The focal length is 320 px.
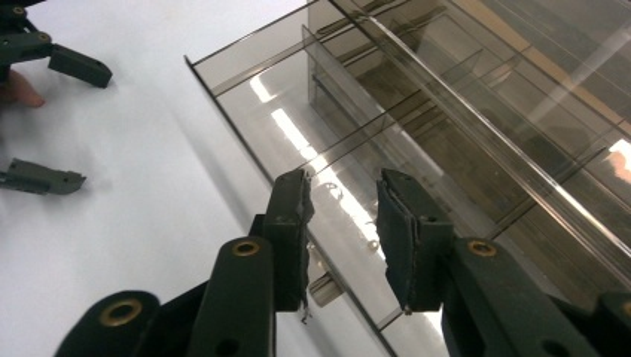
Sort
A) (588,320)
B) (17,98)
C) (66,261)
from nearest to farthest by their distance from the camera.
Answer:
1. (588,320)
2. (66,261)
3. (17,98)

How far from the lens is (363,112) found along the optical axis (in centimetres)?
19.0

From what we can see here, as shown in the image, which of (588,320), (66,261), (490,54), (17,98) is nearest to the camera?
(588,320)

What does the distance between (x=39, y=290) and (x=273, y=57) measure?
208mm

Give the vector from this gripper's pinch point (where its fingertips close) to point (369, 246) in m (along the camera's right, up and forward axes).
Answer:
(0.029, -0.037, 0.106)

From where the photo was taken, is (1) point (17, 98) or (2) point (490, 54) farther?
(1) point (17, 98)

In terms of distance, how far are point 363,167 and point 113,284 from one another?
185 millimetres

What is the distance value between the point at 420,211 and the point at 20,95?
1.053 feet

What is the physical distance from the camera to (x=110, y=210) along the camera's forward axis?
226 mm

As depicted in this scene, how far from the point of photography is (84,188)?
233 millimetres

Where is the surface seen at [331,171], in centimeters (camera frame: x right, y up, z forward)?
(1.3, 0.6, 23.9)

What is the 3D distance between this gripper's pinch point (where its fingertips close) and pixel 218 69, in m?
0.103

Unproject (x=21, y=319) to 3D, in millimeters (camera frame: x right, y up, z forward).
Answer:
(-180, -86, 198)

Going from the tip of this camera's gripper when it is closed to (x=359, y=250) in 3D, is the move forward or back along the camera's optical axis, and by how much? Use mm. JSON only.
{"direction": "forward", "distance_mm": 105}

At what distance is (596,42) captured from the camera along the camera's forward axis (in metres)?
0.242

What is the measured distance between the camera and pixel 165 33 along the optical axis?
0.293 meters

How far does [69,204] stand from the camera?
0.746 feet

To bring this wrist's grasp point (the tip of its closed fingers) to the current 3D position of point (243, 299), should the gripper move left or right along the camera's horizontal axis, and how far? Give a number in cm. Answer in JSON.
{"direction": "left", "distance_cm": 2.1}

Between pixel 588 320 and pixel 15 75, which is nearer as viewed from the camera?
pixel 588 320

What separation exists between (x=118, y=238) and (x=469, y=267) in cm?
22.7

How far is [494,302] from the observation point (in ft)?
0.181

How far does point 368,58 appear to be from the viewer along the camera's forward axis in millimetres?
242

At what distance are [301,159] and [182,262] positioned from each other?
0.109 m

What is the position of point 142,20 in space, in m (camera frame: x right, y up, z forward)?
(-0.160, 0.149, 0.299)

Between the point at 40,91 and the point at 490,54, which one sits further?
the point at 40,91

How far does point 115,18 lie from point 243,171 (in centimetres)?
20.6

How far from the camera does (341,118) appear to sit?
0.798 ft
